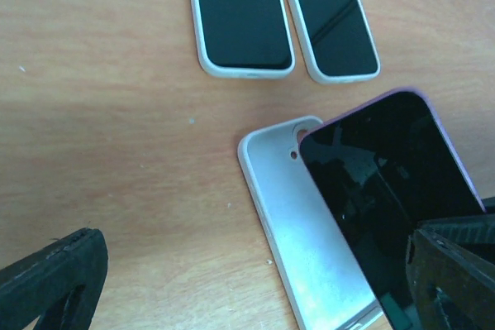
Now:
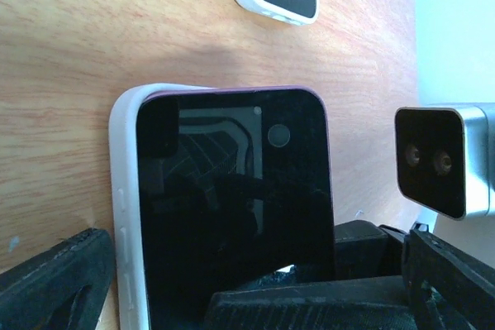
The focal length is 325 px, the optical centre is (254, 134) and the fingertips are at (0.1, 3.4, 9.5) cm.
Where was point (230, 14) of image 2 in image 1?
[314, 90]
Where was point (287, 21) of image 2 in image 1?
[356, 80]
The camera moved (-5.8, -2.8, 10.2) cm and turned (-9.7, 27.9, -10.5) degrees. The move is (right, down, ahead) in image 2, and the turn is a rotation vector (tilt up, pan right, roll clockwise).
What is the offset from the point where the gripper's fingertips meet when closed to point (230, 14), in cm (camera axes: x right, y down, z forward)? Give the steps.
In image 1: (314, 90)
Lens distortion: small
Corrected for the turn = (314, 90) rotated by (9.7, -27.9, 10.5) degrees = (165, 27)
Shift in x = 165 - 230 = -65 px
Pixels from centre = 165 - 254 = -89 px
Depth = (focal length * move right - pixels from centre * move ahead) / shift = (325 * (-5.8) - (-89) * 10.2) / (-65) = (-1885 - (-907.8)) / (-65) = -977.2 / (-65) = 15.0 cm
Right of the camera = (x - centre x) * depth / focal length = (230 - 254) * 15.0 / 325 = -1.1 cm
Down from the camera = (y - centre y) * depth / focal length = (14 - 134) * 15.0 / 325 = -5.5 cm
Offset = (right, down, depth) - fingertips = (-1.1, -5.5, 15.0) - (0.1, 3.4, 9.5) = (-1.2, -8.9, 5.5) cm
Between the fingers? no
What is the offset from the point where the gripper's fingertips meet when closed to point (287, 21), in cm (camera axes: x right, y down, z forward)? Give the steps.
In image 1: (356, 80)
Lens distortion: small
Corrected for the turn = (356, 80) rotated by (9.7, -27.9, 10.5) degrees = (209, 29)
Shift in x = 209 - 287 = -78 px
Pixels from centre = 209 - 254 = -45 px
Depth = (focal length * move right - pixels from centre * move ahead) / shift = (325 * (-5.8) - (-45) * 10.2) / (-78) = (-1885 - (-459)) / (-78) = -1426 / (-78) = 18.3 cm
Right of the camera = (x - centre x) * depth / focal length = (287 - 254) * 18.3 / 325 = 1.9 cm
Down from the camera = (y - centre y) * depth / focal length = (21 - 134) * 18.3 / 325 = -6.4 cm
Offset = (right, down, depth) - fingertips = (1.9, -6.4, 18.3) - (0.1, 3.4, 9.5) = (1.8, -9.8, 8.8) cm
Between the fingers? no
